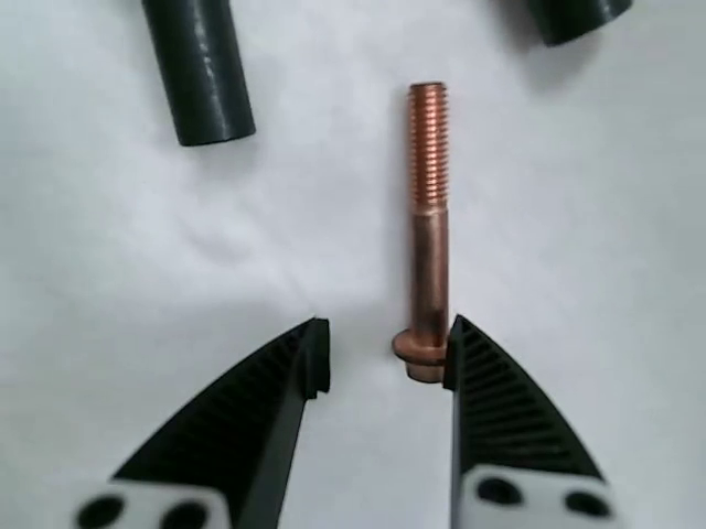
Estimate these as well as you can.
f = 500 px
What depth does the camera see the copper bolt near (428, 219) at? Give it in cm.
Answer: 13.1
Pixel (8, 297) is further than pixel (41, 67) by how much? Give it in cm.
Answer: 2.1
How far is the copper bolt near (428, 219) located from pixel (41, 67)? Give it in cm.
Answer: 10.6
Please tell me the depth of pixel (366, 87) as seen from the camera. Give it in cm.
Answer: 12.5
Please report the distance between the lens and pixel (391, 260). Give it in cm.
Answer: 14.1
What's the z-distance of pixel (442, 50) from the camera? Give it in cm.
Answer: 12.2
